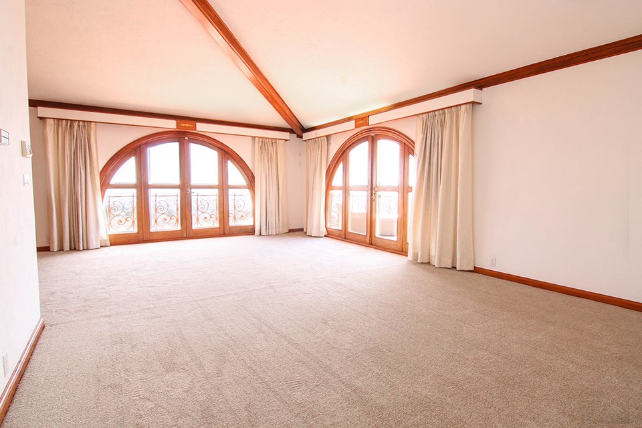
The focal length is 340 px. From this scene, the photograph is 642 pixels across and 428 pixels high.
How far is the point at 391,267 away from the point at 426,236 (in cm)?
71

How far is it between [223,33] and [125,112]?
2.78 m

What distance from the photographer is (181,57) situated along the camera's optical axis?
16.3 feet

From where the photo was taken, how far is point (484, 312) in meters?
3.11

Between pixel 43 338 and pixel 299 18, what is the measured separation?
4.07 m

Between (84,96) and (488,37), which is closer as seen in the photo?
(488,37)

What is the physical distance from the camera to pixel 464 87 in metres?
4.48

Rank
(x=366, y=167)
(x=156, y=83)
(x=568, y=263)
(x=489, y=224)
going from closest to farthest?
(x=568, y=263) < (x=489, y=224) < (x=156, y=83) < (x=366, y=167)

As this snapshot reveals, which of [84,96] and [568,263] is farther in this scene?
[84,96]

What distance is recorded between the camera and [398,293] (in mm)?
3660

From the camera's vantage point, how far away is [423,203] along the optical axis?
16.4 ft

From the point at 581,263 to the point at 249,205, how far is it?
6.08 metres

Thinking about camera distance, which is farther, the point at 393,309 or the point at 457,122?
the point at 457,122

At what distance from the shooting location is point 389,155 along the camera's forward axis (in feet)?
19.7

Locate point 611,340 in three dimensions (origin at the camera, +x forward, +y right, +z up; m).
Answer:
(2.58, 2.17, -0.94)

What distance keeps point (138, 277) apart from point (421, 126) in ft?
14.2

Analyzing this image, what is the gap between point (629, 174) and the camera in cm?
320

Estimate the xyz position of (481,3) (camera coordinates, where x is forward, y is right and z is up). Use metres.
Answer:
(3.19, 1.48, 1.95)

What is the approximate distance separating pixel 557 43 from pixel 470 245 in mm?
2397

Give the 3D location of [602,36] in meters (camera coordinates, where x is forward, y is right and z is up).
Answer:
(3.16, 2.59, 1.63)

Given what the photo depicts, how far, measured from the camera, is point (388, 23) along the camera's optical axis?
383 cm

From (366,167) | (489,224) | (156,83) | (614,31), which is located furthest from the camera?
(366,167)

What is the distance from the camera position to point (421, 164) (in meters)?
5.06
